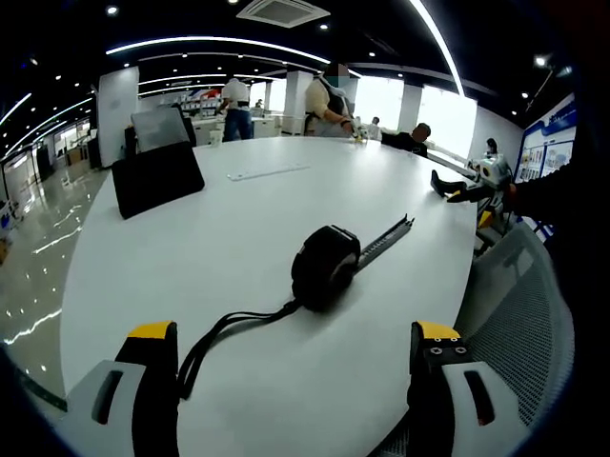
Q1. Between the spot at 400,212 and the spot at 152,220, what's closest to the camera?
A1. spot at 152,220

Q2. How far apart are the spot at 345,260 and the spot at 457,148 in real space, point to point, in cm?
A2. 553.6

Q3. What depth would a depth sensor at the camera report for the spot at 201,107, in cm?
A3. 427.8

